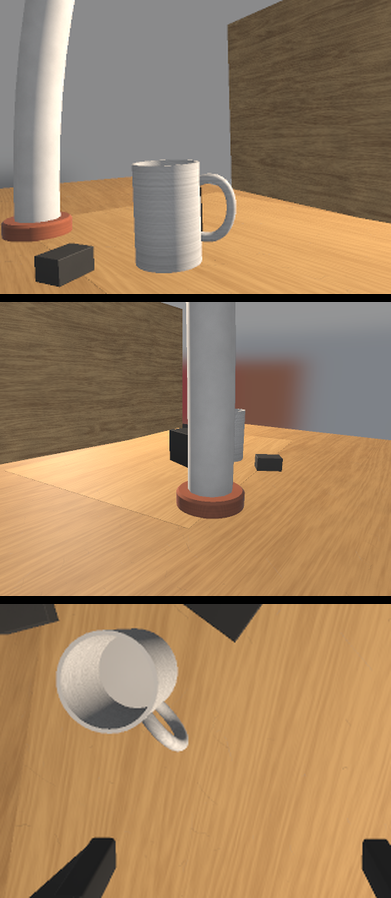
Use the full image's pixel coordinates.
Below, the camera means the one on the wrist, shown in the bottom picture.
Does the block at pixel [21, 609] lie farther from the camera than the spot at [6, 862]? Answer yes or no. No
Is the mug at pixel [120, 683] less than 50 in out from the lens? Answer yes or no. Yes
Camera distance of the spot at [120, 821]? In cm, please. About 51.1 cm
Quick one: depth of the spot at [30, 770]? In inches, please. About 20.0 in
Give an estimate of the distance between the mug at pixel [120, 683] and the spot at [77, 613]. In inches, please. About 2.6 in
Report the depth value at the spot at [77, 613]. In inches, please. About 18.7 in
